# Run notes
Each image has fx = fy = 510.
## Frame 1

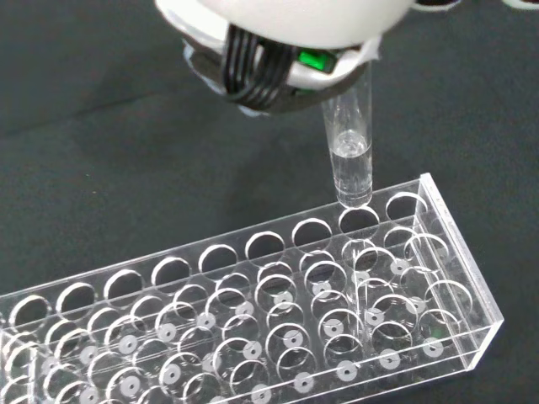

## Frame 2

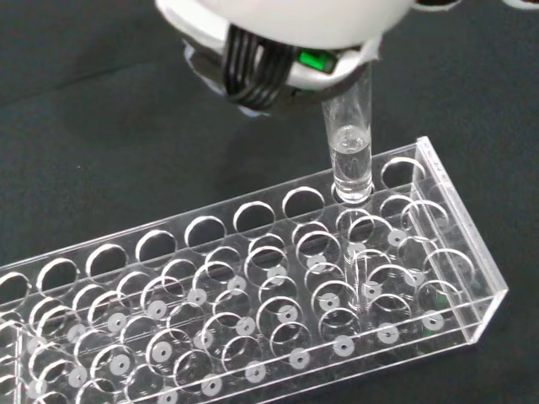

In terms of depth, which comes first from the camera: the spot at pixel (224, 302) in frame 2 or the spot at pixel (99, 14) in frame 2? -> The spot at pixel (224, 302) in frame 2
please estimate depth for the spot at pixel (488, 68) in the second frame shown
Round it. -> Around 13 inches
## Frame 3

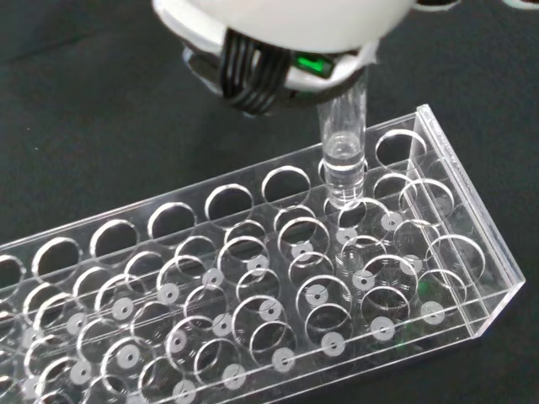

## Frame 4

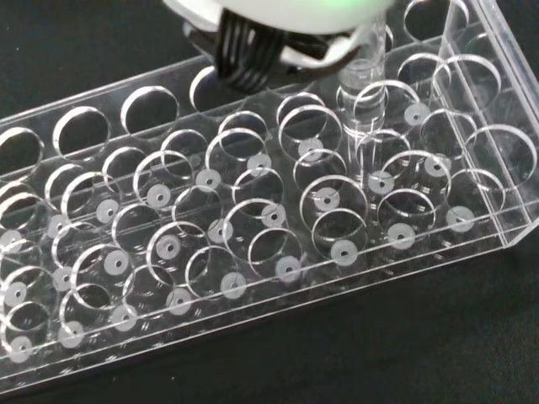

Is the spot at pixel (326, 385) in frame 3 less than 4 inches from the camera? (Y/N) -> N
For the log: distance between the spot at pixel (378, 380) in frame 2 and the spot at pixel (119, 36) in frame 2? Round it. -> Around 13 inches
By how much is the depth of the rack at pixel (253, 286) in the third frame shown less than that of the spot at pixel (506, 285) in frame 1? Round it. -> 2 inches
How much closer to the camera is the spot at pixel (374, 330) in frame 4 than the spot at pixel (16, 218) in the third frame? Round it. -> 4 inches
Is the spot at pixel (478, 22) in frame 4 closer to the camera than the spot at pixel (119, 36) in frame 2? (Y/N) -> Y
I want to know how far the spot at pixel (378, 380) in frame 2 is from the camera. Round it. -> Around 10 inches
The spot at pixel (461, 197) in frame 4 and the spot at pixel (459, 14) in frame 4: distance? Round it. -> Around 3 inches
